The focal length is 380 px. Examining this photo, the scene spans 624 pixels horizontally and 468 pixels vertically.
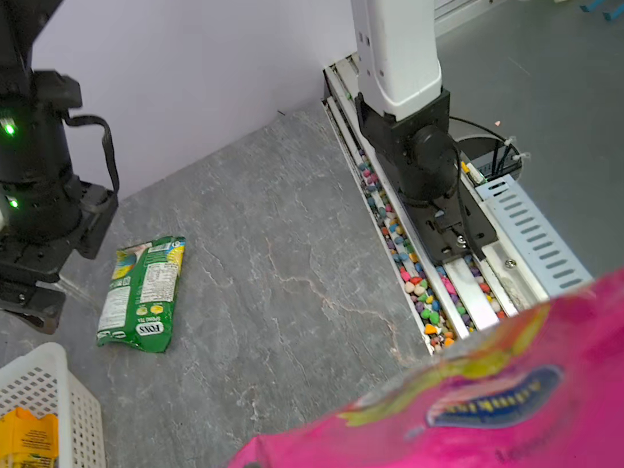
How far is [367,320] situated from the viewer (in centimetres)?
43.8

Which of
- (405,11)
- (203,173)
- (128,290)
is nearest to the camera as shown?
(405,11)

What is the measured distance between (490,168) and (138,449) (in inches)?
20.83

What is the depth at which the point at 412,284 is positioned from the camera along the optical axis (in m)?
0.450

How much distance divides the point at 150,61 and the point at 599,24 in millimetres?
617

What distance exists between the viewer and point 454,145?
41.9 centimetres

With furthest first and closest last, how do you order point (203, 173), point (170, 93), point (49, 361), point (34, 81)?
point (203, 173) → point (170, 93) → point (49, 361) → point (34, 81)

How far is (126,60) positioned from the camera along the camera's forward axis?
58.3 cm

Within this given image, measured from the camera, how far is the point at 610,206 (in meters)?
0.433

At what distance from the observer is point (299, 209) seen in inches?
22.03

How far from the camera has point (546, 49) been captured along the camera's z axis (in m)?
0.575

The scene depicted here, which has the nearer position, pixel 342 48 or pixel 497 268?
pixel 497 268

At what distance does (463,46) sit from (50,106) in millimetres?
587

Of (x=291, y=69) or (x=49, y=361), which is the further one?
(x=291, y=69)

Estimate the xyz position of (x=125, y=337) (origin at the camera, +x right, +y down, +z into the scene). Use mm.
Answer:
(-265, 138, 508)

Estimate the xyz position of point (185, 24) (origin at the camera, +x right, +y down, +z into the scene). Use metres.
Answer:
(-0.193, -0.293, 0.579)

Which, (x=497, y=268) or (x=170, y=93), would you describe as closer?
(x=497, y=268)

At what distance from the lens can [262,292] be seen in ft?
1.636

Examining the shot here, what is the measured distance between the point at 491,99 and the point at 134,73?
1.712 ft

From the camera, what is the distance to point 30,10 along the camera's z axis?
0.633 feet

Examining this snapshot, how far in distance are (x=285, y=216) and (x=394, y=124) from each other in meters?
0.225

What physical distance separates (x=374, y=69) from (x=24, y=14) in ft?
0.841

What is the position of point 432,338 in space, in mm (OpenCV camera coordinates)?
(121, 102, 413)
